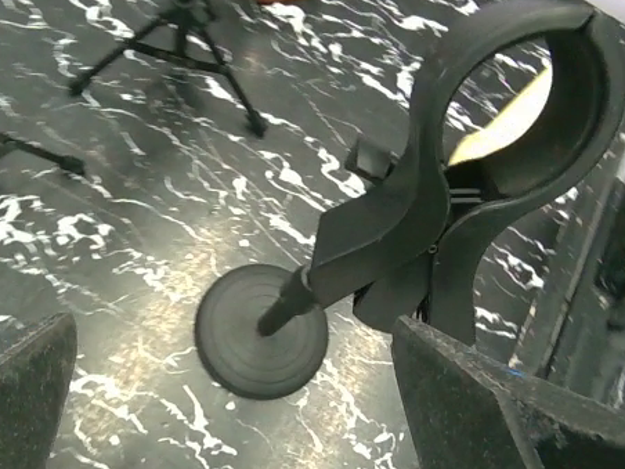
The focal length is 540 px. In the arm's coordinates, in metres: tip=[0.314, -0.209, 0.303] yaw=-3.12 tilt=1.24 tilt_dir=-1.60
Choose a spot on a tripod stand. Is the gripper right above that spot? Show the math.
Tripod stand: pixel (187, 15)
Where the gripper would land: (173, 419)
Offset right in the image ≈ -0.010 m (measured in the arm's xy plane; from this camera angle, the point appears right of the landing spot)
Offset up in the image ≈ 0.306 m
Image right, in the arm's axes = (cos(yaw), sin(yaw)) = (cos(-3.12), sin(-3.12)) = (-1.000, -0.022)
Image up, in the arm's axes = (-sin(yaw), cos(yaw)) = (0.022, -1.000)
Move = offset right * image right + offset up * image up = -0.010 * (-1.000, -0.022) + 0.306 * (0.022, -1.000) = (0.017, -0.306) m
Target = tip + move = (0.314, -0.209) + (0.017, -0.306) = (0.331, -0.515) m
Length of the move = sqrt(0.017^2 + (-0.306)^2) = 0.306 m
Lined up (within 0.02 m)? 0.306 >= 0.02, so no
